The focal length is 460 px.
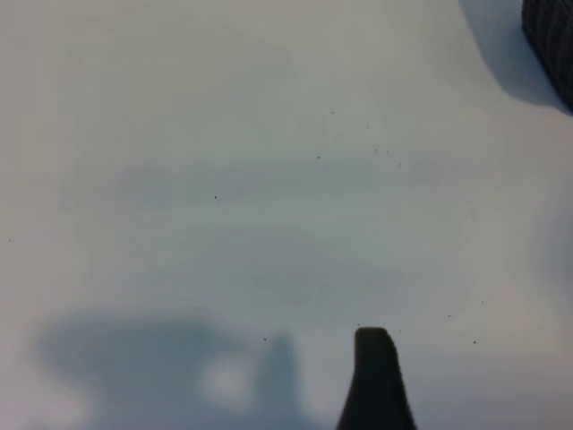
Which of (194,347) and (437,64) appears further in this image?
(437,64)

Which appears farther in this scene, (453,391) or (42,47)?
(42,47)

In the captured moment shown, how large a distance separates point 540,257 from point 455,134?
9.3cm

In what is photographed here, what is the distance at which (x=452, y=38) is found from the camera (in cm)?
35.5

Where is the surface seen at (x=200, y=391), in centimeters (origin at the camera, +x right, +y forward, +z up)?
(-4.4, 22.5, -9.1)

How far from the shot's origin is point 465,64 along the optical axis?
34.1 centimetres

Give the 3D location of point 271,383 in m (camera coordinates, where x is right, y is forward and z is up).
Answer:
(-0.010, 0.228, -0.089)

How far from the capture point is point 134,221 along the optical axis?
269 mm

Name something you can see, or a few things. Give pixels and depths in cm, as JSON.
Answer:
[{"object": "basket", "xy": [548, 37], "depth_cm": 33.1}]

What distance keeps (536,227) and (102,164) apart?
0.266m

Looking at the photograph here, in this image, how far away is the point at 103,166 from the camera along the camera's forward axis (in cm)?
28.7

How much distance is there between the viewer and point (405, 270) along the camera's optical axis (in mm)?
260

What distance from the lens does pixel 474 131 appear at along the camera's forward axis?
0.311 metres

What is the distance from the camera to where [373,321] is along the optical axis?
9.65 inches

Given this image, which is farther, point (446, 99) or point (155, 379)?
point (446, 99)

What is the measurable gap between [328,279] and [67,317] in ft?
0.452

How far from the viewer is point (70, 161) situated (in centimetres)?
28.8

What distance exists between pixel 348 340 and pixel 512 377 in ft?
0.272
